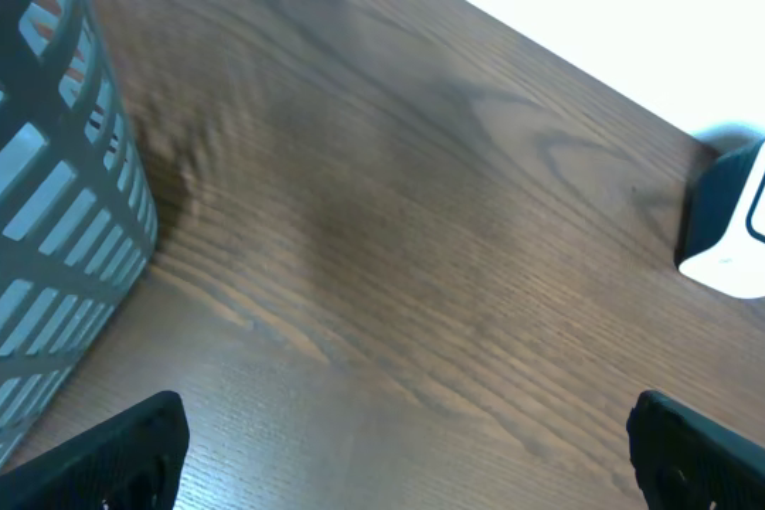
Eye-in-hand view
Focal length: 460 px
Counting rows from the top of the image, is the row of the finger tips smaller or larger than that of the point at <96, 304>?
The row number is larger for the finger tips.

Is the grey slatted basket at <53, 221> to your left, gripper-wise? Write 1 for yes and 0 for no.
1

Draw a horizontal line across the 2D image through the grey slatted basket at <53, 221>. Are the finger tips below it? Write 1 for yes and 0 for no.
1.

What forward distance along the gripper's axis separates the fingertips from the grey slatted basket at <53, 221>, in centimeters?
About 10.6cm, forward only.

